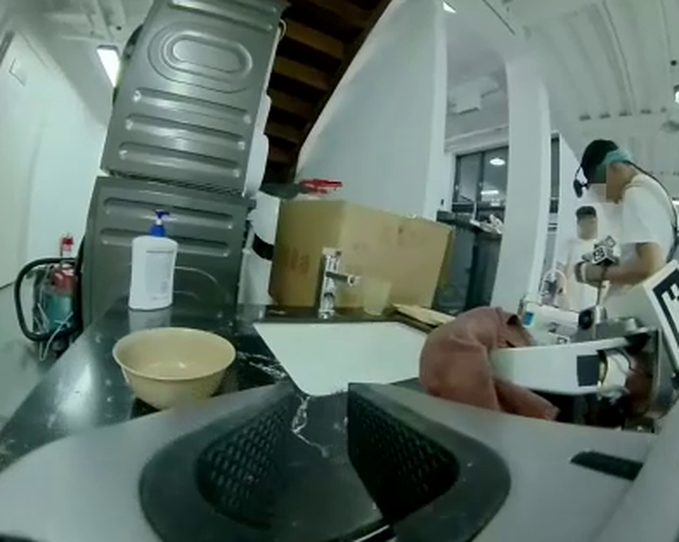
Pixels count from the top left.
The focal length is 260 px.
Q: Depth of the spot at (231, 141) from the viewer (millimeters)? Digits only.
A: 771
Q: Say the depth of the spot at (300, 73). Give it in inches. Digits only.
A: 66.3
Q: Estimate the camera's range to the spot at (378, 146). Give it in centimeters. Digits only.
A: 154.2
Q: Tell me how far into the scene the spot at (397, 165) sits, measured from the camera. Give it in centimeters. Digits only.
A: 139.5
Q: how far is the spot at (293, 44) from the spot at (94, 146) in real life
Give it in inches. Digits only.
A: 128.5
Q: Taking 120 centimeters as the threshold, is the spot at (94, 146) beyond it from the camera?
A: yes
